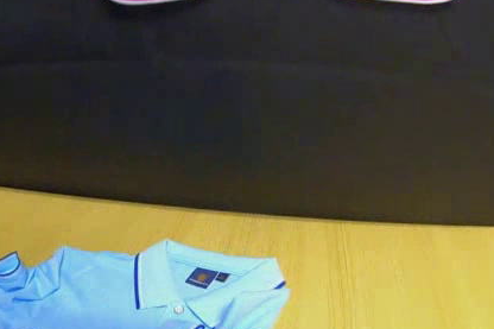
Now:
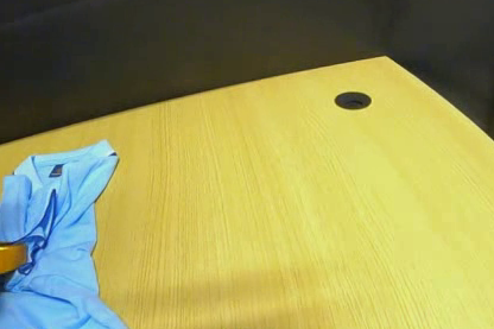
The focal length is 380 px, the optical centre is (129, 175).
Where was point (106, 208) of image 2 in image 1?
out of view
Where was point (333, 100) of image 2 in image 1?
out of view
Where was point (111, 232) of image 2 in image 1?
out of view
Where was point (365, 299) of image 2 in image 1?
out of view
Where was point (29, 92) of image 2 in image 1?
[193, 155]
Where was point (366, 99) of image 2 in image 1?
out of view
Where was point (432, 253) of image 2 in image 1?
out of view
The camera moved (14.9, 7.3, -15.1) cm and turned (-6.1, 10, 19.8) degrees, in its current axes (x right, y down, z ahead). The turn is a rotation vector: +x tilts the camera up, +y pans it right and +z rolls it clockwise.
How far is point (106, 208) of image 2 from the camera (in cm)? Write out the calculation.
Same point in image 1: out of view, so can't triangulate
Depth ≈ 46.4 cm
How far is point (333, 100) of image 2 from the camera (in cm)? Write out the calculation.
Same point in image 1: out of view, so can't triangulate
Depth ≈ 48.7 cm
